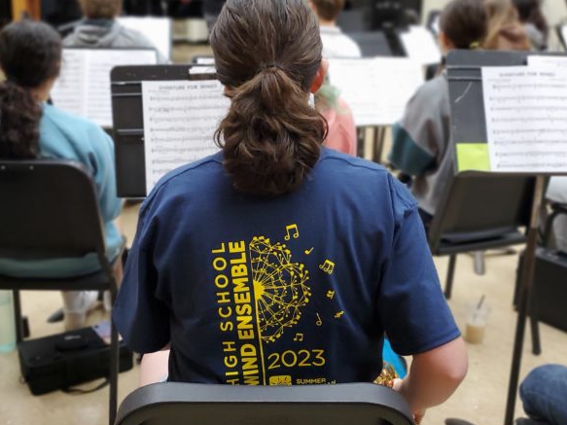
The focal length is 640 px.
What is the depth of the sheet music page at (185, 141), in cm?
188.2
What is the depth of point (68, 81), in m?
3.08
